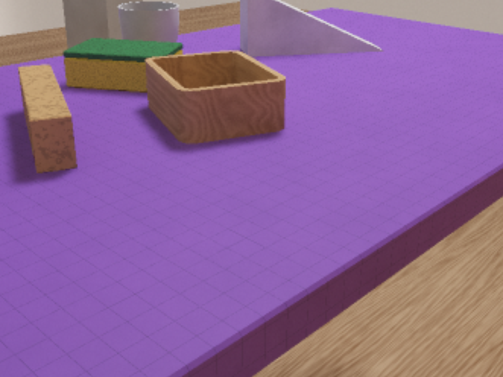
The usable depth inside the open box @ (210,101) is 36mm.
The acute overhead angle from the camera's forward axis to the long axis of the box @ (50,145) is 21°.
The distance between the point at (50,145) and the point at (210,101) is 120mm.
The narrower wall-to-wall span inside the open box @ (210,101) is 79mm.
